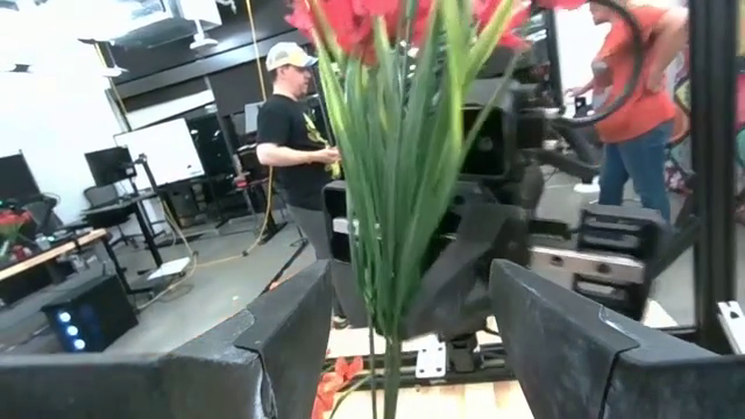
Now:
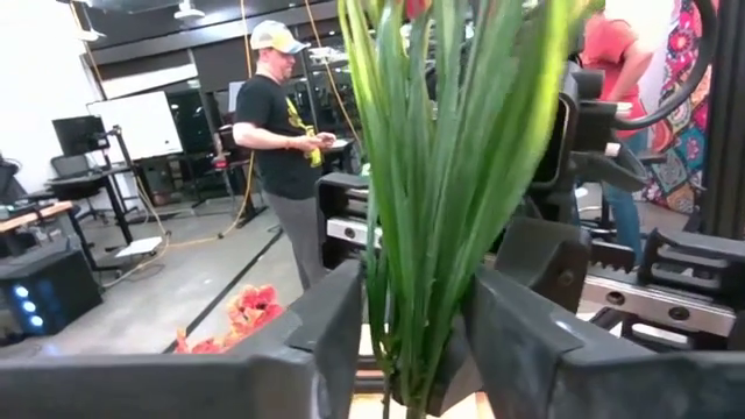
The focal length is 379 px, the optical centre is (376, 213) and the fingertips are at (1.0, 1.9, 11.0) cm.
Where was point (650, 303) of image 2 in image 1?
[581, 262]
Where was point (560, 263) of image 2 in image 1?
[505, 236]
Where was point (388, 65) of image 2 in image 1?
[352, 105]
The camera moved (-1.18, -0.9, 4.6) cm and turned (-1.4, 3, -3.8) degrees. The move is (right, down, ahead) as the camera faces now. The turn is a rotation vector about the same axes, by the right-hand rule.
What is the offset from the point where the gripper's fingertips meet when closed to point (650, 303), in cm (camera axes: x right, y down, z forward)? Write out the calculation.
In image 1: (581, 262)
Lens distortion: small
Without the rotation = (581, 262) rotated by (1.4, -3, 3.8) degrees = (552, 264)
Disparity in x = 552 - 650 = -98 px
Pixels from centre = 552 - 376 = 176 px
Depth = (focal length * move right - pixels from centre * move ahead) / disparity = (379 * (-1.18) - 176 * 4.6) / (-98) = (-447.22 - 809.6) / (-98) = -1256.82 / (-98) = 12.8 cm
Right of the camera ≈ 9.4 cm
Down from the camera ≈ 3.1 cm
From the fingertips = (right, down, depth) - fingertips = (9.4, 3.1, 12.8) - (1.0, 1.9, 11.0) = (8.4, 1.2, 1.8) cm
Between the fingers? no
